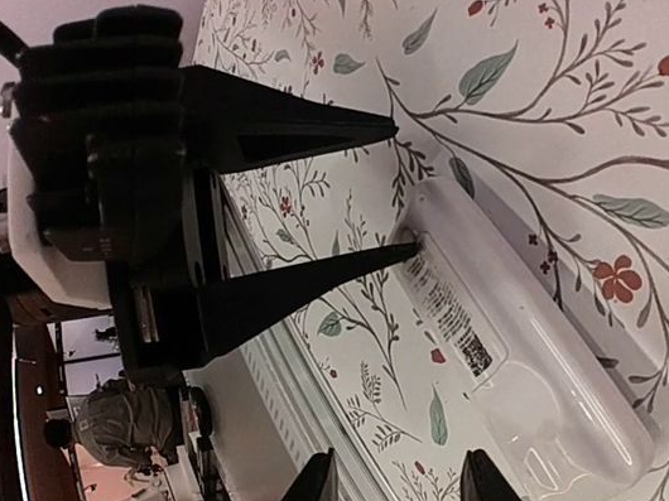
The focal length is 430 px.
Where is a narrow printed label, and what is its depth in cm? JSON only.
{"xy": [447, 314], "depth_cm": 14.6}
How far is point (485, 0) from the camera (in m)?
0.146
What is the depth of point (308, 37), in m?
0.257
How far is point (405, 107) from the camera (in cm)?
19.0
